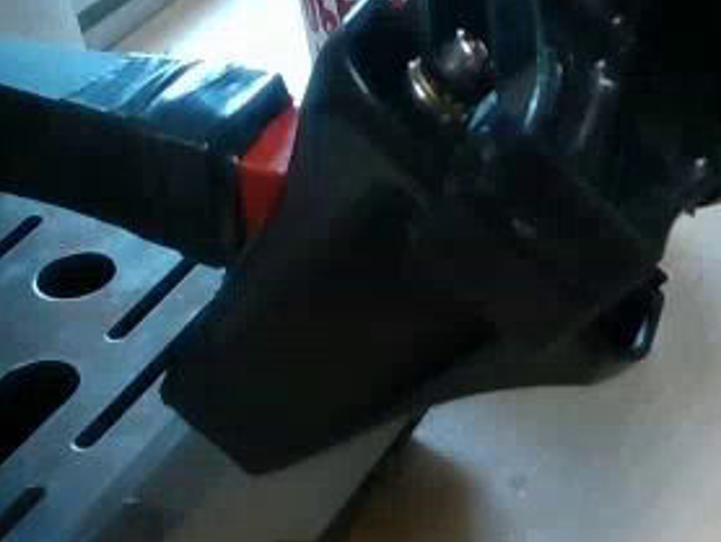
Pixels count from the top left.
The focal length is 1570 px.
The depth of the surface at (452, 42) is 8.4 inches.
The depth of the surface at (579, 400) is 16.4 inches.
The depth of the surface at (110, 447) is 13.4 inches.
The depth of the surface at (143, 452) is 13.3 inches.
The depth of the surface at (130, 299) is 15.0 inches.
